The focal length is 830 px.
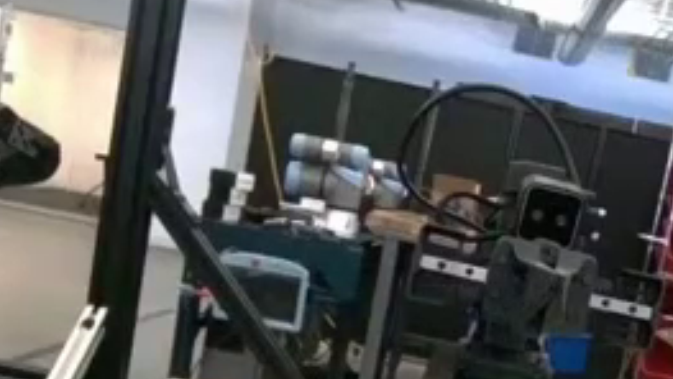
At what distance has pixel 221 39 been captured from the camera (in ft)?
16.78

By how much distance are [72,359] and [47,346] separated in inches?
128.05

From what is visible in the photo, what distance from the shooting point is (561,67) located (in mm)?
4824

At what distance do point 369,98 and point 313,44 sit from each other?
1458mm

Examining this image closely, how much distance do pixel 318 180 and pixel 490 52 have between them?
92.47 inches

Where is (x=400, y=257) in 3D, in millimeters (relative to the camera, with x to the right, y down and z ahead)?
(231, 238, 2897)

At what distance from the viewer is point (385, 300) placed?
9.511 ft

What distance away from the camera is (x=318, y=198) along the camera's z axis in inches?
115.78

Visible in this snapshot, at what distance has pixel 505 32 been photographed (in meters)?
4.92

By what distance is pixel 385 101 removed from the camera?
3.75m

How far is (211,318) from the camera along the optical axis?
285.4cm

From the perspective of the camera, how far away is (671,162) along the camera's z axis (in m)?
3.55

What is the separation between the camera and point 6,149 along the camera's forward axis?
95.9cm

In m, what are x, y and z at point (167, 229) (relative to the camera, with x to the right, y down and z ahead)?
(-0.144, 0.037, 0.768)

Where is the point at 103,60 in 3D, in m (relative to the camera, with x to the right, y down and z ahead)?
(-1.250, -0.693, 5.028)
